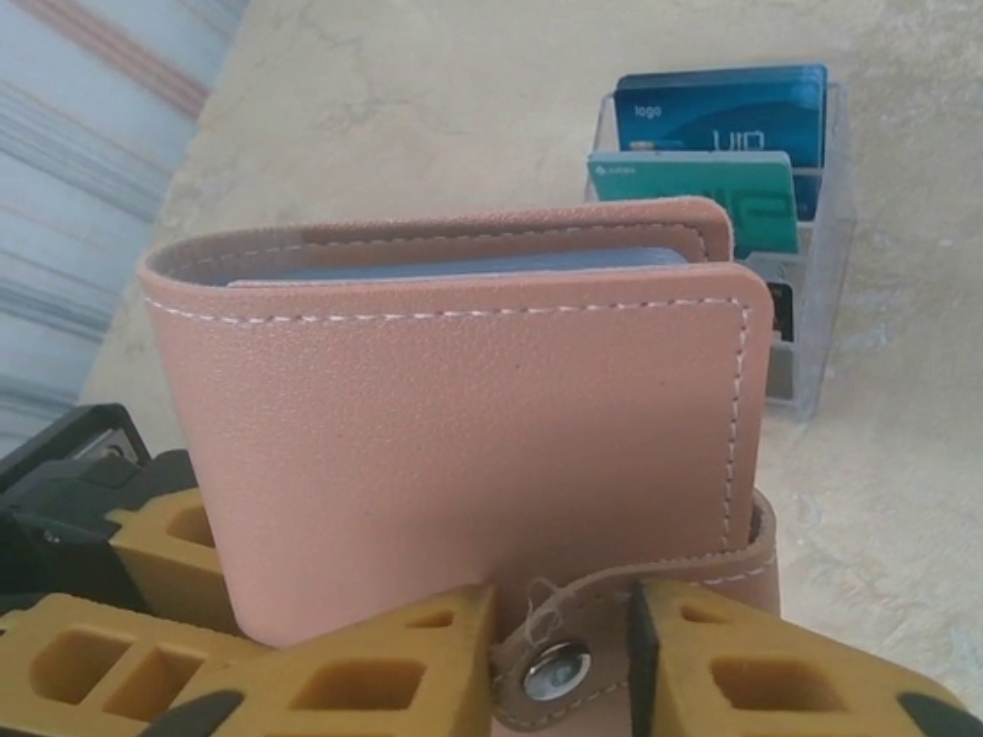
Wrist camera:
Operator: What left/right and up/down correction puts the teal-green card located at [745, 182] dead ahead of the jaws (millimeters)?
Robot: Shift it 67 mm right and 12 mm up.
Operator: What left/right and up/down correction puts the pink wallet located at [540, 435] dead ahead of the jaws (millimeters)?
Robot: Shift it 3 mm left and 30 mm up.
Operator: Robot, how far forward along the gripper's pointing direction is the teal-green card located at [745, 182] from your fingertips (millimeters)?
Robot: 207 mm.
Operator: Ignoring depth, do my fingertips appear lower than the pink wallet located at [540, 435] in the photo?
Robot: Yes.
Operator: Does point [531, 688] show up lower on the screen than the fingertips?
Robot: Yes.
